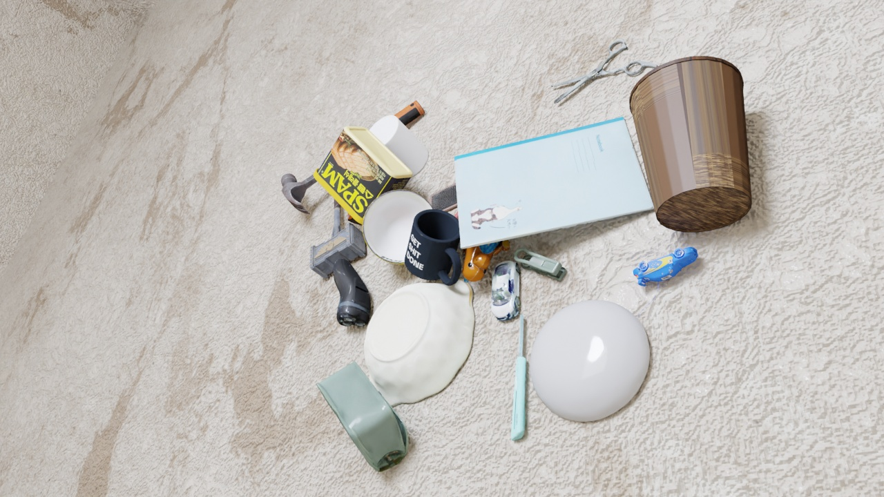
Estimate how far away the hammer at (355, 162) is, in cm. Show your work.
Edge pixels: (282, 193), (424, 113)
Actual size parallel to the image plane ≈ 31.0 cm
Size in pixels = √((424 − 282)² + (193 − 113)²) = 163 px
Focal length ≈ 630 px
Depth = focal length × actual size ÷ size in pixels = 630 × 31.0 ÷ 163 = 119.8 cm
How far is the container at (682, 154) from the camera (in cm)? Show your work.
Edge pixels: (681, 58), (710, 230)
Actual size parallel to the image plane ≈ 20.6 cm
Size in pixels = √((710 − 681)² + (230 − 58)²) = 174 px
Depth = focal length × actual size ÷ size in pixels = 630 × 20.6 ÷ 174 = 74.6 cm
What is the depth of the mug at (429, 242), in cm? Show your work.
Edge pixels: (433, 208), (433, 280)
Actual size parallel to the image plane ≈ 10.3 cm
Size in pixels = 280 − 208 = 72 px
Depth = focal length × actual size ÷ size in pixels = 630 × 10.3 ÷ 72 = 90.1 cm
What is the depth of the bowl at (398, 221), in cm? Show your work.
Edge pixels: (411, 191), (378, 257)
Actual size parallel to the image plane ≈ 11.7 cm
Size in pixels = √((411 − 378)² + (257 − 191)²) = 74 px
Depth = focal length × actual size ÷ size in pixels = 630 × 11.7 ÷ 74 = 99.6 cm
